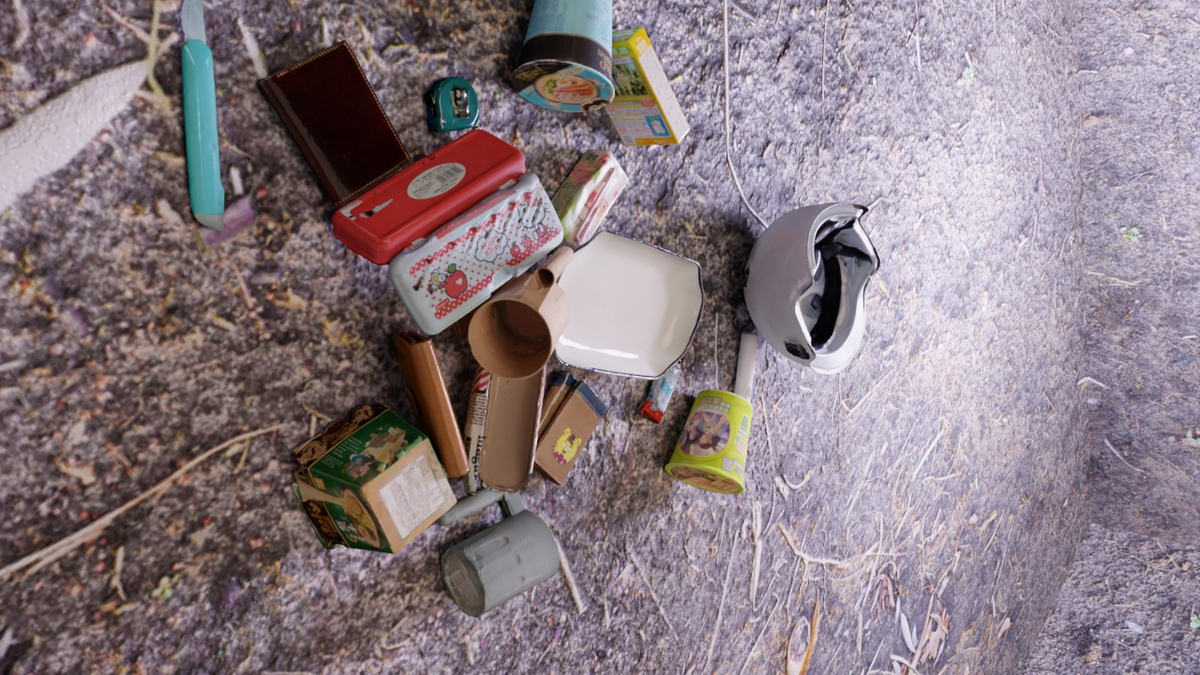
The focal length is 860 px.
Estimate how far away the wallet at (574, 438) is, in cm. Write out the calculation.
Edge pixels: (592, 390), (541, 474)
Physical span ≈ 11.6 cm
Span in pixels = √((592 − 541)² + (474 − 390)²) = 98 px
Distance from the camera = focal length × physical span / span in pixels = 860 × 11.6 / 98 = 101.8 cm
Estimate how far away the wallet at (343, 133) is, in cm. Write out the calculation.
Edge pixels: (302, 61), (373, 185)
Physical span ≈ 12.9 cm
Span in pixels = √((373 − 302)² + (185 − 61)²) = 143 px
Distance from the camera = focal length × physical span / span in pixels = 860 × 12.9 / 143 = 77.6 cm
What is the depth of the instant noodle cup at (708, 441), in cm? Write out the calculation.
Edge pixels: (708, 389), (708, 491)
Physical span ≈ 14.2 cm
Span in pixels = 491 − 389 = 102 px
Distance from the camera = focal length × physical span / span in pixels = 860 × 14.2 / 102 = 119.7 cm
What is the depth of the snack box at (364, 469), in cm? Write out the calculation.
Edge pixels: (311, 524), (432, 444)
Physical span ≈ 13.5 cm
Span in pixels = √((432 − 311)² + (524 − 444)²) = 145 px
Distance from the camera = focal length × physical span / span in pixels = 860 × 13.5 / 145 = 80.1 cm
